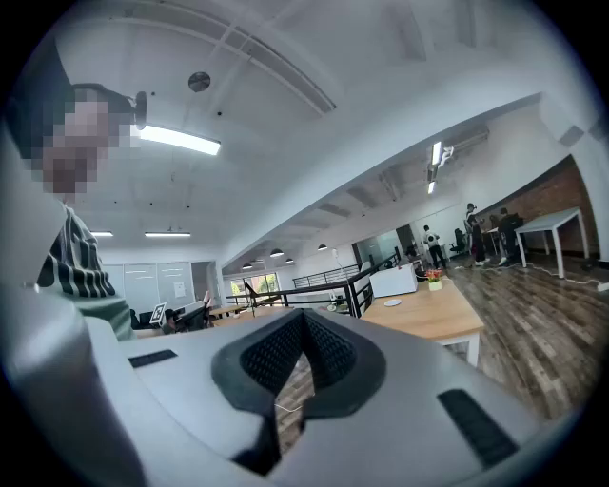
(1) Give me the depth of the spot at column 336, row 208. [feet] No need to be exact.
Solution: 21
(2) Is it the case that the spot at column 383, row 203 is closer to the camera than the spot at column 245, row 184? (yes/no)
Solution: no
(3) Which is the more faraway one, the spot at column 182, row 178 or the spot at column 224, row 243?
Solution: spot at column 224, row 243
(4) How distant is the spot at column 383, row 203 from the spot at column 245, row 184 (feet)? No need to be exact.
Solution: 21
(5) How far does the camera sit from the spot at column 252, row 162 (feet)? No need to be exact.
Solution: 9
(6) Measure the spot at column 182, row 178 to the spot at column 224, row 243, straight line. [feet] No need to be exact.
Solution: 9
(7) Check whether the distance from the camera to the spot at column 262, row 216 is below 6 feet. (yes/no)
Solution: no
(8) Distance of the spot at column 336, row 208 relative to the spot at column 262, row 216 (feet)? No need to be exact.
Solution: 14
